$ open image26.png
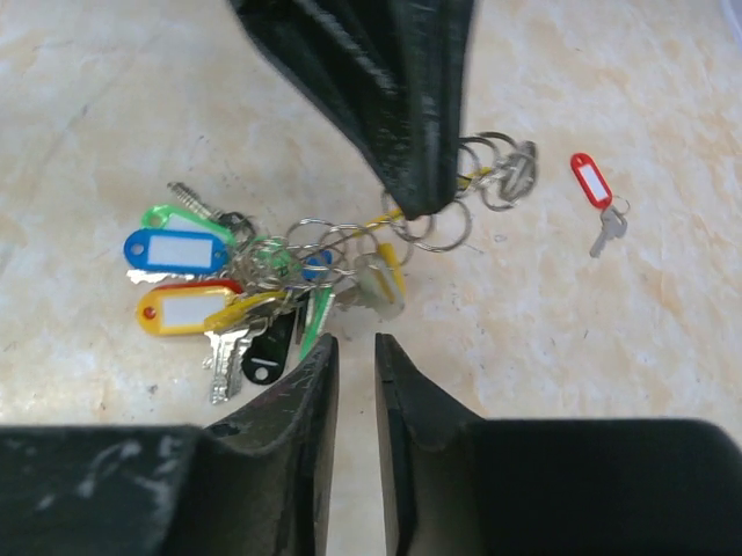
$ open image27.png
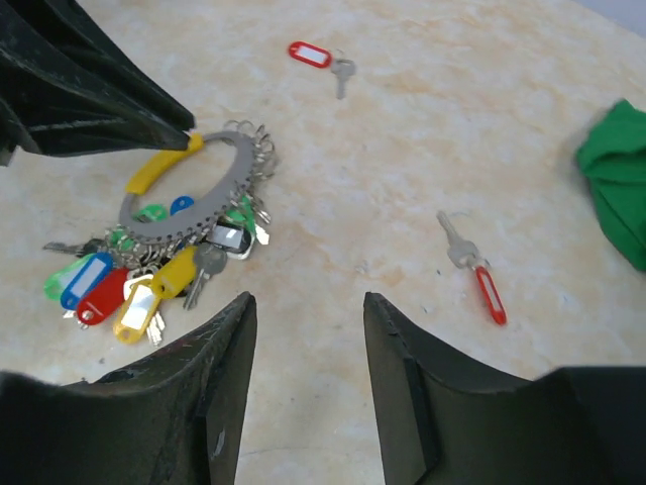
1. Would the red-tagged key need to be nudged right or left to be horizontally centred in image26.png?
left
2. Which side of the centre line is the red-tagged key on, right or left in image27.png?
left
